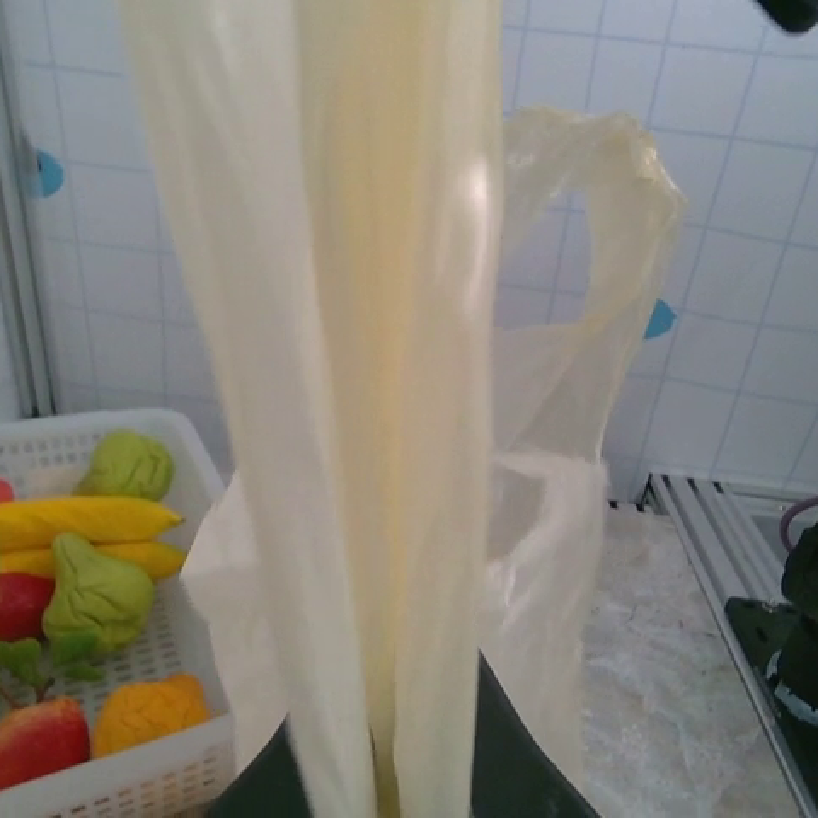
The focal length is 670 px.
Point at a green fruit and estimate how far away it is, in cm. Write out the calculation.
Pixel: (104, 595)
Opposite edges: (56, 584), (148, 614)
Size in the image = √((148 - 56)² + (614 - 584)²) = 97 px
True size ≈ 6.3 cm
Depth = focal length × true size / size in the image = 670 × 6.3 / 97 = 43.5 cm
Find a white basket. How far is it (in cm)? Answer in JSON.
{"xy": [157, 766], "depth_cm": 29.2}
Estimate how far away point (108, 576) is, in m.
0.441
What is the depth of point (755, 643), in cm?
52.9
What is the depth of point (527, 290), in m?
0.700
